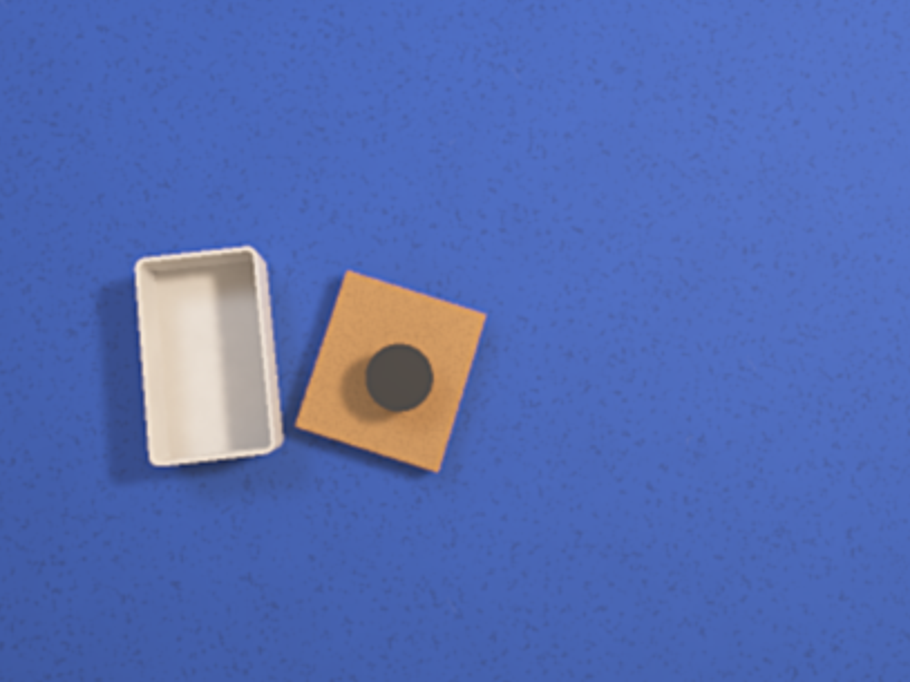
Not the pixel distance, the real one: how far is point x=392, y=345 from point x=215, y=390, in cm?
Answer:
12.8 cm
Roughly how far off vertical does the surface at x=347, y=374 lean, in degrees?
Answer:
90°
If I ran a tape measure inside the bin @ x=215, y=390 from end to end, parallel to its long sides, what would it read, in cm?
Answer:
12.8 cm
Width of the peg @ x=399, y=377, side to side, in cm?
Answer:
4.4 cm
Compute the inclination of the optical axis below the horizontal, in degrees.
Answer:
83°
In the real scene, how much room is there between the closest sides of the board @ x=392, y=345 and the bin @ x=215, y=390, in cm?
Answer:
1.1 cm
